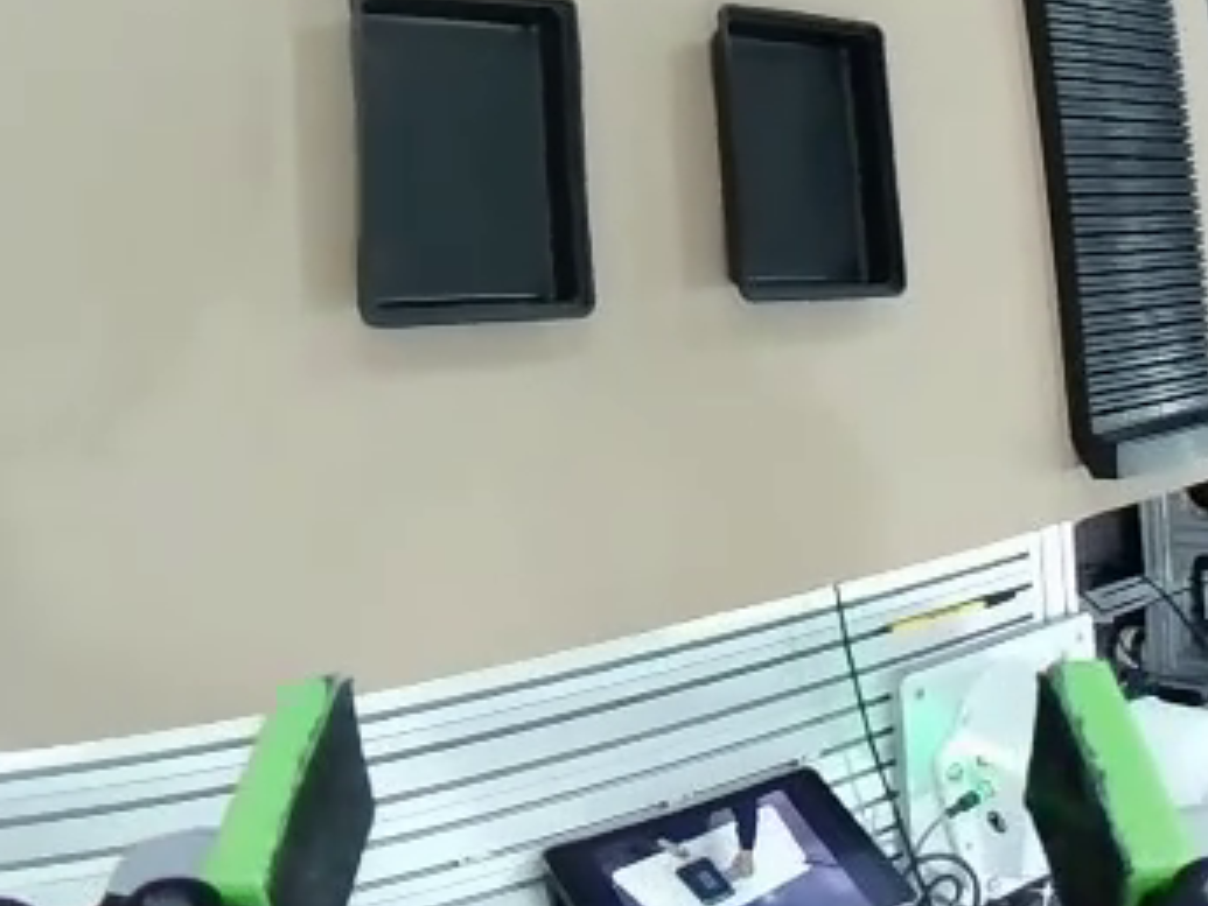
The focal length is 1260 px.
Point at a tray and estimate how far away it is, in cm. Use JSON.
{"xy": [467, 68], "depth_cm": 71.4}
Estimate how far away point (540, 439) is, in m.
0.73
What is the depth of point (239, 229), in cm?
63.8
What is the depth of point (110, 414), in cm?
59.5
